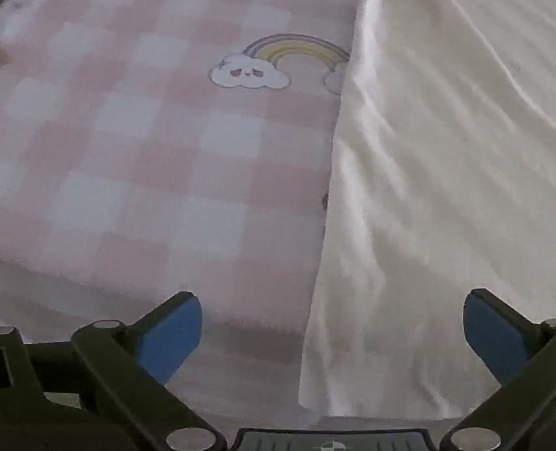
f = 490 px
<question>Can you measure the large cream garment near x=517, y=149 to the pink checked sheet near x=87, y=136? Measure in inches.</question>
<answer>8.8</answer>
<question>farther from camera: the pink checked sheet near x=87, y=136 or the point at x=418, y=418?</question>
<answer>pink checked sheet near x=87, y=136</answer>
<question>how about the large cream garment near x=517, y=149, is it farther than 7 inches from the camera
True or false?</question>
<answer>true</answer>
<question>distance the point at x=85, y=117 and the point at x=41, y=216
Measure in inches.</question>
<answer>2.2</answer>
<question>What depth would a depth sensor at the camera report for the point at x=18, y=232? Measure in inches.</question>
<answer>6.9</answer>
